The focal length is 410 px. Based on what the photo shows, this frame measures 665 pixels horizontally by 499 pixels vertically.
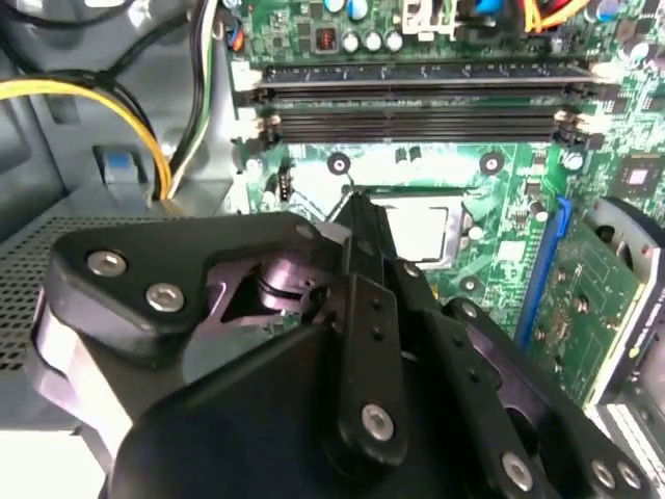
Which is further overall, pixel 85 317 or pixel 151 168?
pixel 151 168

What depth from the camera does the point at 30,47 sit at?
195 mm

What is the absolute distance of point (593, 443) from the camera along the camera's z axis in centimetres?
8.7

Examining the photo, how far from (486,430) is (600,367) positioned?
0.138m

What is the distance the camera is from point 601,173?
201mm

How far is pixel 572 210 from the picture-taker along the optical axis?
7.83 inches

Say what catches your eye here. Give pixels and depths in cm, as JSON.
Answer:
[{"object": "cpu", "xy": [426, 231], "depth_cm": 21.9}]

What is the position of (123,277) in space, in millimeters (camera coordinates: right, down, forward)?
(-35, 5, 69)

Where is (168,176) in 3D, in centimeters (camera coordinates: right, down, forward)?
(-7.6, -3.3, 19.2)

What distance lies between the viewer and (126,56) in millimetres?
191

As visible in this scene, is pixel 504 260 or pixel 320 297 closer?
pixel 320 297

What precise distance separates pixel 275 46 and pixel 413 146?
0.078 meters

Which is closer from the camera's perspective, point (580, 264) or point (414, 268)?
point (414, 268)

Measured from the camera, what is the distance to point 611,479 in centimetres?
7.8

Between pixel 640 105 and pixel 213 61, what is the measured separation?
0.195 meters

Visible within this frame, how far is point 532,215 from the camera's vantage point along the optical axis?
0.216 m

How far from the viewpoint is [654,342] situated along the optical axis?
258mm

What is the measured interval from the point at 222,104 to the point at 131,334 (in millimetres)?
163
